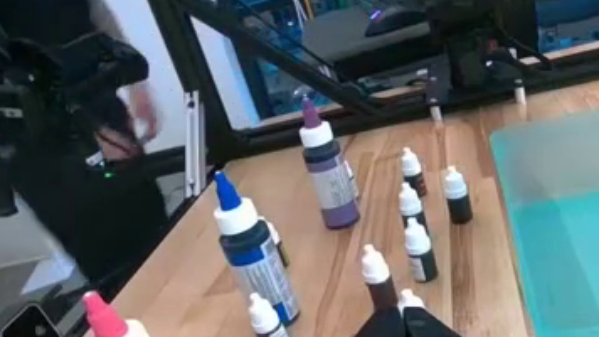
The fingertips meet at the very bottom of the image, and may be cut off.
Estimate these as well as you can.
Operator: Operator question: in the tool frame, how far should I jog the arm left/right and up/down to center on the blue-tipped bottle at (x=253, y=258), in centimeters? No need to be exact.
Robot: Left 8cm; down 9cm
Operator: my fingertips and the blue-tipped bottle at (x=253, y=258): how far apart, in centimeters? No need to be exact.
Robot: About 27cm
